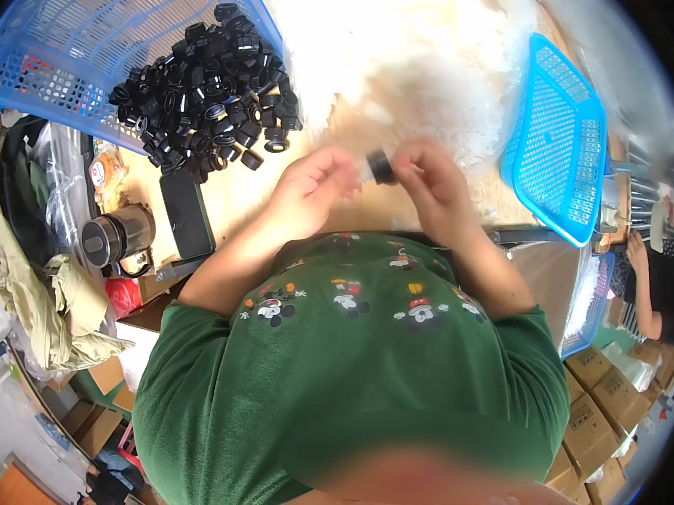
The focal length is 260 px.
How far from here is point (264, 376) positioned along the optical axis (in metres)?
0.17

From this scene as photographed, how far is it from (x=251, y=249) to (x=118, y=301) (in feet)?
1.53

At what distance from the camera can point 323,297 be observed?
0.740ft

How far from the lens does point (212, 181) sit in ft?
1.25

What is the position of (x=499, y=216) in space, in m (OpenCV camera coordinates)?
(0.302, -0.069, 0.407)

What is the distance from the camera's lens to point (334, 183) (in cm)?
24.4

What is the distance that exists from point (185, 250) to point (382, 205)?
34.9cm

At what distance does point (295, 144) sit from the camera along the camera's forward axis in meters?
0.37

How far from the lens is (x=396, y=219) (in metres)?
0.41

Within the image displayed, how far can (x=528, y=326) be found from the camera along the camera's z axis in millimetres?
230

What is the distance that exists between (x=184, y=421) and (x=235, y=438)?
0.04 metres

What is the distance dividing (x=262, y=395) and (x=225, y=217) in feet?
1.04

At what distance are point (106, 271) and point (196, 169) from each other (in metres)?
0.36

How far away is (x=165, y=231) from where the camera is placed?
420 millimetres

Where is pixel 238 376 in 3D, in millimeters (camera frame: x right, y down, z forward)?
(-72, 93, 167)

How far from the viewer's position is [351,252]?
1.063 ft

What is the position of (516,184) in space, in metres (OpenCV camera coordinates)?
(0.274, -0.105, 0.311)

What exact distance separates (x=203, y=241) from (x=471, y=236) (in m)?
0.40
